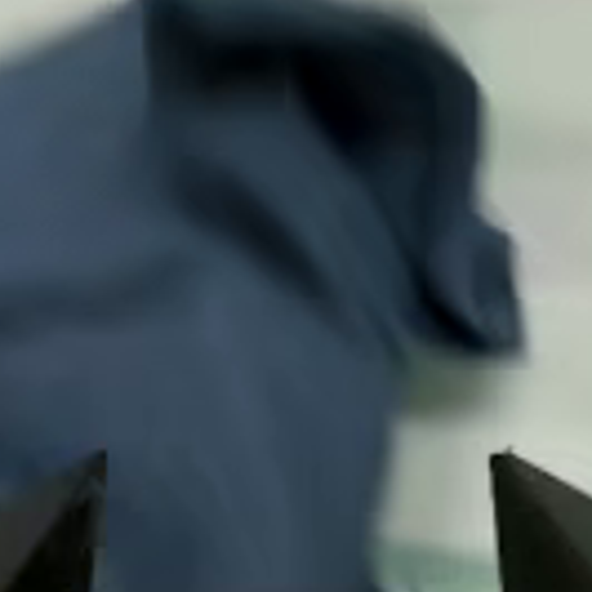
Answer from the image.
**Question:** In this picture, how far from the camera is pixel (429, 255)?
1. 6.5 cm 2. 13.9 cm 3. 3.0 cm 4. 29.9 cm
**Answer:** 4. 29.9 cm

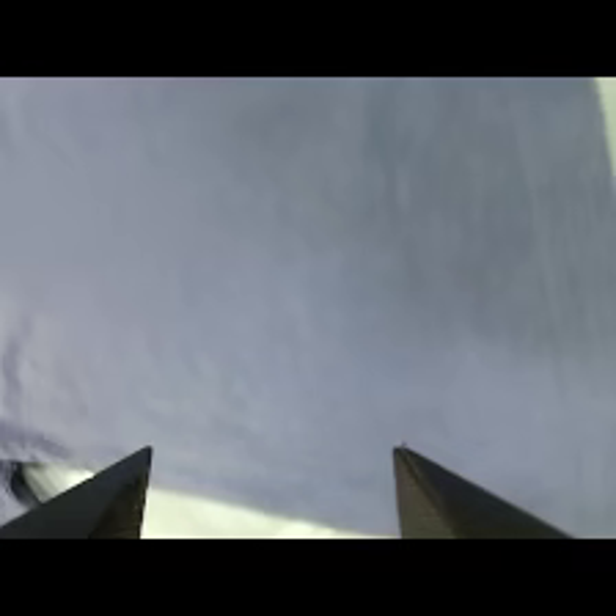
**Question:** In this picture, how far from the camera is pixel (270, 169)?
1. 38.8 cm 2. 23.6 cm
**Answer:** 2. 23.6 cm

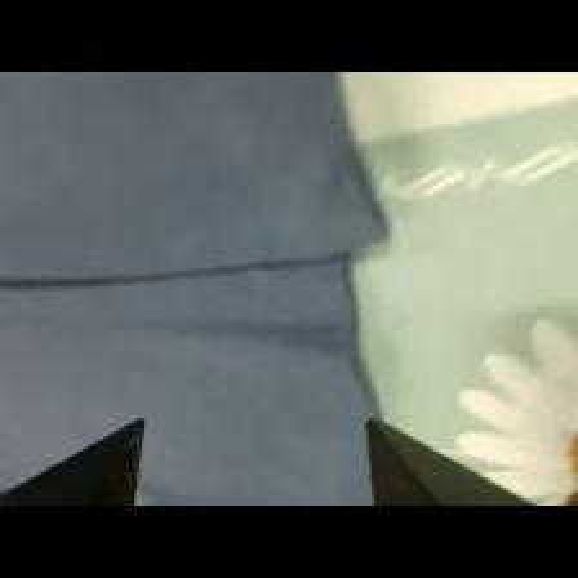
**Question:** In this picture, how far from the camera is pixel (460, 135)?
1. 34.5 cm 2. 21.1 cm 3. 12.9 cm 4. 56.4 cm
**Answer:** 2. 21.1 cm

